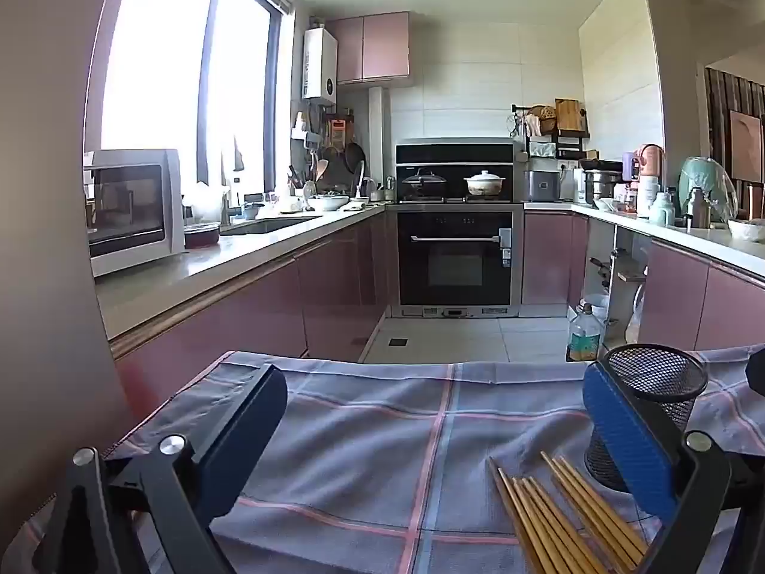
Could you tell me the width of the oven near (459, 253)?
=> 32.8 inches
